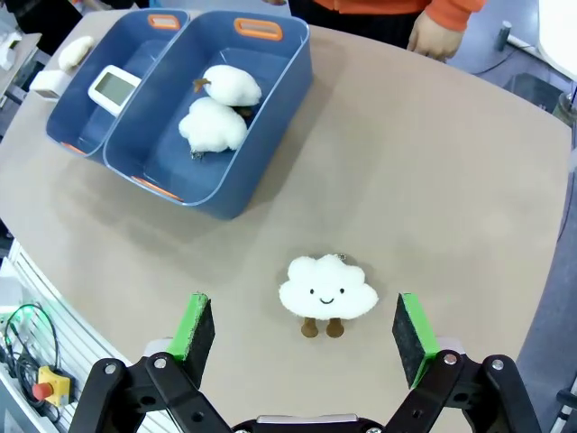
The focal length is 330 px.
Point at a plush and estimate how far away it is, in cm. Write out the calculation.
Pixel: (326, 287)
Edges: (294, 313), (361, 268)
Size in pixels = sqrt((361 - 294)**2 + (313 - 268)**2) = 81 px
Physical size ~ 8.7 cm
Distance = focal length * physical size / size in pixels = 330 * 8.7 / 81 = 35.4 cm
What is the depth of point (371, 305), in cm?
33.0
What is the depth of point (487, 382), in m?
0.079
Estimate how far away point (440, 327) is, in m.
0.336
